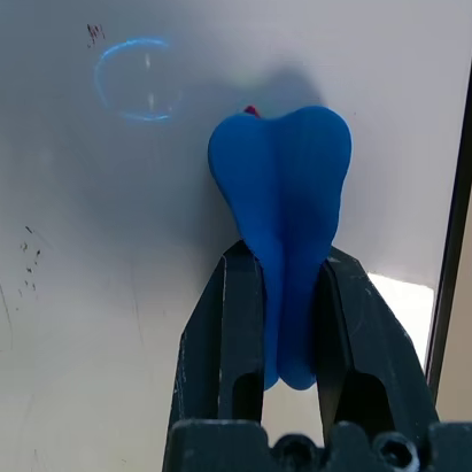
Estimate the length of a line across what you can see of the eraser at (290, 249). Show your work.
True size ≈ 6.8 cm
Edge pixels: (276, 118), (306, 388)
Size in the image = √((306 - 276)² + (388 - 118)²) = 272 px
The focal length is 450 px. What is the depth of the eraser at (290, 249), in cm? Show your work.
Depth = focal length × true size / size in the image = 450 × 6.8 / 272 = 11.2 cm
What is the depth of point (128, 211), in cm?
13.7
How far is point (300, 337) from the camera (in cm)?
11.3
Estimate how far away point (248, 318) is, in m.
0.091
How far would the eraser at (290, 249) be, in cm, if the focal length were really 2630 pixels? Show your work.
Depth = focal length × true size / size in the image = 2630 × 6.8 / 272 = 65.8 cm
